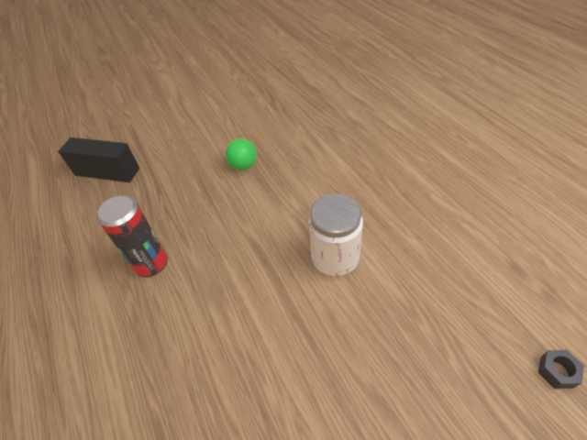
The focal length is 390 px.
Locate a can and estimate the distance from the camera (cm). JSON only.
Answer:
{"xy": [132, 236], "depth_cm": 52.5}

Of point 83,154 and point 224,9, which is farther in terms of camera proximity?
point 224,9

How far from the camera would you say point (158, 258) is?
58.5 centimetres

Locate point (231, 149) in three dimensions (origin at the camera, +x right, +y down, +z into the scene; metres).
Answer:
(-0.109, -0.124, 0.698)

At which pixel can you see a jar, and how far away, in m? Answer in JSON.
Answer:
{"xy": [335, 234], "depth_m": 0.500}

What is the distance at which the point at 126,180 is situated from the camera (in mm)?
733

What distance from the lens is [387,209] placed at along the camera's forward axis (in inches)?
25.66

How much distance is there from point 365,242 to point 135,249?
1.106 feet

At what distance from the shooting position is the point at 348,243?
51.6 centimetres

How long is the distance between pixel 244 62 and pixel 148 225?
59.3cm

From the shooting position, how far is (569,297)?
53.2cm

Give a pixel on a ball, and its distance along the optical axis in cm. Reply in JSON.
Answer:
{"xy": [240, 154], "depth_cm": 69.4}

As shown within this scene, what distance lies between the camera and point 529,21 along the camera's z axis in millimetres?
1003

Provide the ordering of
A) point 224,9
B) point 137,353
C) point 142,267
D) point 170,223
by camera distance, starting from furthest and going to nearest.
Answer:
point 224,9 → point 170,223 → point 142,267 → point 137,353

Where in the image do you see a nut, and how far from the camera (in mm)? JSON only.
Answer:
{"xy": [568, 363], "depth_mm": 468}

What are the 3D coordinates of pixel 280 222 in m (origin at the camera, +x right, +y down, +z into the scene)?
(-0.022, 0.004, 0.652)

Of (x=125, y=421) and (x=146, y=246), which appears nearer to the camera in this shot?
(x=125, y=421)

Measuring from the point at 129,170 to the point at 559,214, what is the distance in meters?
0.73

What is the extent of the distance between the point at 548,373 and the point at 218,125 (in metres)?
0.70

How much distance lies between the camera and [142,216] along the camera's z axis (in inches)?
21.02

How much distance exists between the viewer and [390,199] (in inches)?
26.19
